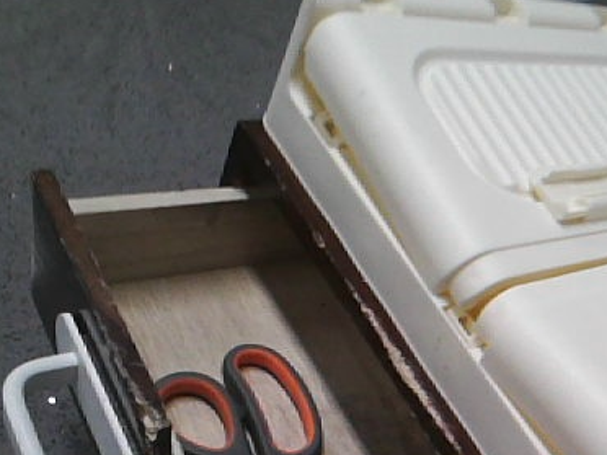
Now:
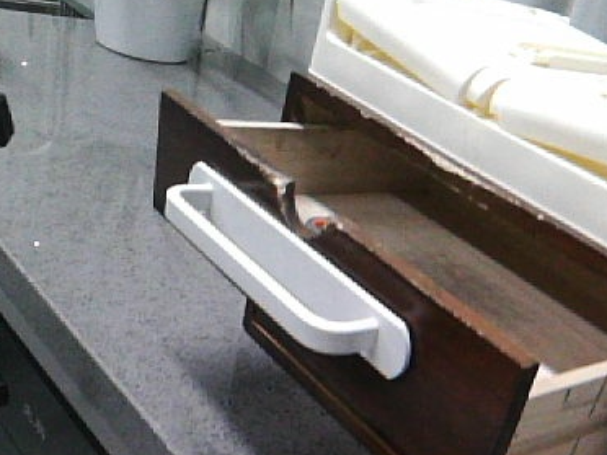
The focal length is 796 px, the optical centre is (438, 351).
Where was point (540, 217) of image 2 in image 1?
out of view
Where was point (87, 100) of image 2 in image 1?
out of view
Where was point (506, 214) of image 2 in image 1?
out of view
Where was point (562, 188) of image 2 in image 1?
out of view
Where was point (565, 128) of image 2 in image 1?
[564, 428]
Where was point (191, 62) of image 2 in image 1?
out of view
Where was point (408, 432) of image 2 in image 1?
out of view
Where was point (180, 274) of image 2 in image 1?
hidden
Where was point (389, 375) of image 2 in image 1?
out of view
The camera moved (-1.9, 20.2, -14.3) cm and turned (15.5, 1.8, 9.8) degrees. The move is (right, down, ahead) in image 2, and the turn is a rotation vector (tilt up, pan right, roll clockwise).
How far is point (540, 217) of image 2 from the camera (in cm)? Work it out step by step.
Same point in image 1: out of view, so can't triangulate
Estimated depth ≈ 41.0 cm
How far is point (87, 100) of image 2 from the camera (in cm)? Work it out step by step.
Same point in image 1: out of view, so can't triangulate
Estimated depth ≈ 100.8 cm
